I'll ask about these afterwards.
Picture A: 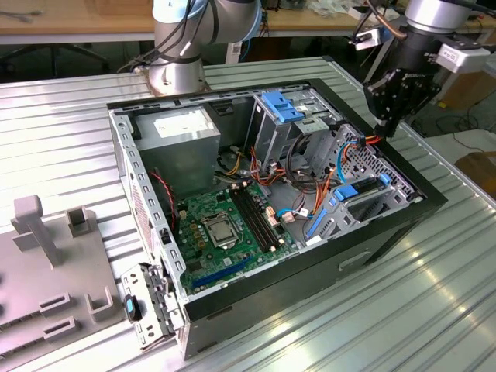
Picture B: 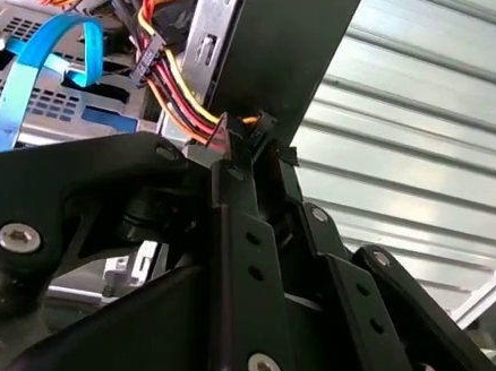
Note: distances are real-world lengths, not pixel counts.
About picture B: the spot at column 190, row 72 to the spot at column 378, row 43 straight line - 22 centimetres
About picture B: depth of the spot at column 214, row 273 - 8 centimetres
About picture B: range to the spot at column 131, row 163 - 10 centimetres
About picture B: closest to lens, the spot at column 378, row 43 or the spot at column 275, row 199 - the spot at column 275, row 199
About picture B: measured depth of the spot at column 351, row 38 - 33 centimetres
